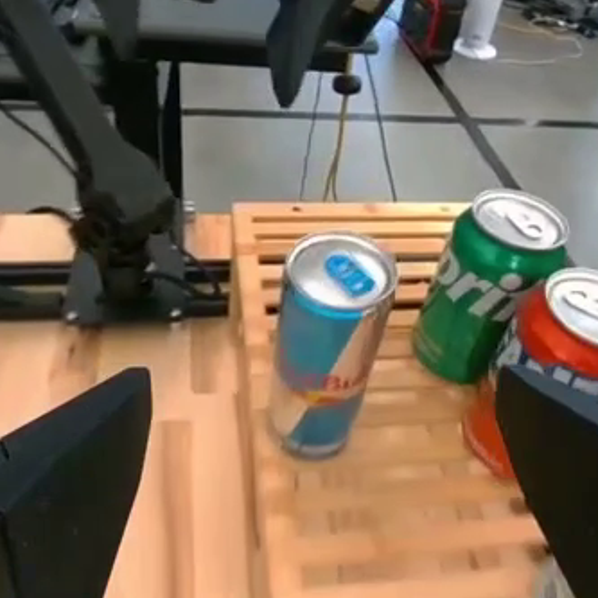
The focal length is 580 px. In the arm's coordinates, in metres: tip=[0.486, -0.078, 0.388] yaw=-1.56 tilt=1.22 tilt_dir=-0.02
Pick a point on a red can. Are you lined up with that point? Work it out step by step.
Red can: at (568, 365)
Where the gripper would land if it went straight down: below the image
Offset right in the image ≈ 0.134 m
Offset up in the image ≈ 0.110 m
Image right, in the arm's axes = (cos(yaw), sin(yaw)) = (cos(-1.56), sin(-1.56)) = (0.011, -1.000)
Image up, in the arm's axes = (-sin(yaw), cos(yaw)) = (1.000, 0.011)
Move = offset right · image right + offset up · image up = 0.134 · (0.011, -1.000) + 0.110 · (1.000, 0.011) = (0.111, -0.133) m
Goal = tip + move = (0.486, -0.078) + (0.111, -0.133) = (0.597, -0.211) m
Distance to move = √(0.111² + (-0.133)²) = 0.173 m
Lined up (within 0.02 m)? 0.173 ≥ 0.02, so no
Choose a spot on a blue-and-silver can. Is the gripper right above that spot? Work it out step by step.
Blue-and-silver can: at (331, 347)
Where the gripper would land if it went straight down: below the image
Offset right in the image ≈ 0.024 m
Offset up in the image ≈ 0.114 m
Image right, in the arm's axes = (cos(yaw), sin(yaw)) = (cos(-1.56), sin(-1.56)) = (0.011, -1.000)
Image up, in the arm's axes = (-sin(yaw), cos(yaw)) = (1.000, 0.011)
Move = offset right · image right + offset up · image up = 0.024 · (0.011, -1.000) + 0.114 · (1.000, 0.011) = (0.114, -0.023) m
Goal = tip + move = (0.486, -0.078) + (0.114, -0.023) = (0.600, -0.101) m
Distance to move = √(0.114² + (-0.023)²) = 0.116 m
Lined up (within 0.02 m)? 0.116 ≥ 0.02, so no
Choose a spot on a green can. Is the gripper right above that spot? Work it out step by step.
Green can: at (487, 293)
Where the gripper would land if it went straight down: below the image
Offset right in the image ≈ 0.119 m
Offset up in the image ≈ 0.175 m
Image right, in the arm's axes = (cos(yaw), sin(yaw)) = (cos(-1.56), sin(-1.56)) = (0.011, -1.000)
Image up, in the arm's axes = (-sin(yaw), cos(yaw)) = (1.000, 0.011)
Move = offset right · image right + offset up · image up = 0.119 · (0.011, -1.000) + 0.175 · (1.000, 0.011) = (0.176, -0.117) m
Goal = tip + move = (0.486, -0.078) + (0.176, -0.117) = (0.662, -0.195) m
Distance to move = √(0.176² + (-0.117)²) = 0.211 m
Lined up (within 0.02 m)? 0.211 ≥ 0.02, so no
